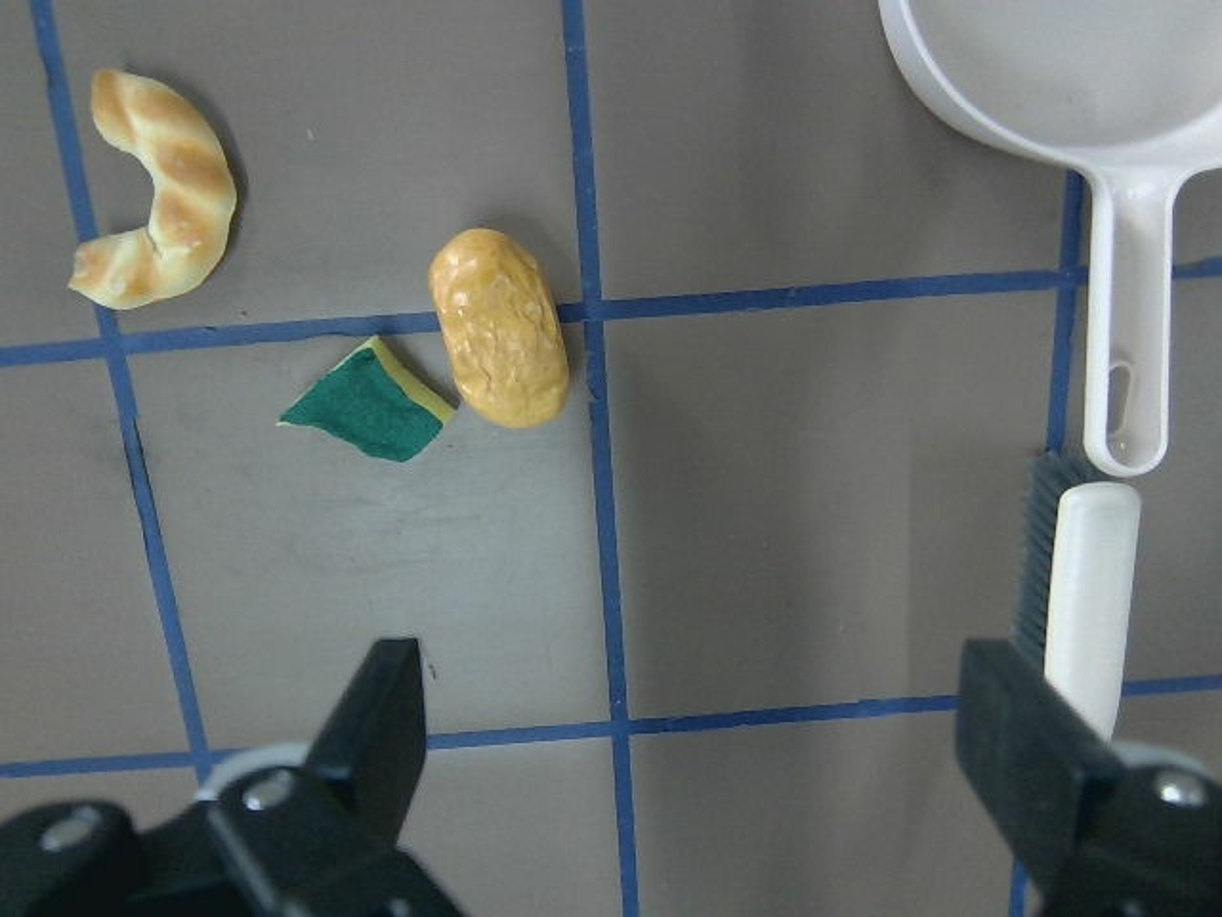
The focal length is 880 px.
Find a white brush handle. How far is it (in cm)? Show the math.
Position in the image: (1096, 514)
Opposite edges: (1048, 604), (1128, 612)
Apparent span = sqrt((1128 - 1048)**2 + (612 - 604)**2) = 80 px
Actual span ~ 3.9 cm
Depth = focal length * actual span / apparent span = 880 * 3.9 / 80 = 42.9 cm
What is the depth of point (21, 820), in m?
0.094
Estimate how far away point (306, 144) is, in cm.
41.4
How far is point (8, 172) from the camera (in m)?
0.411
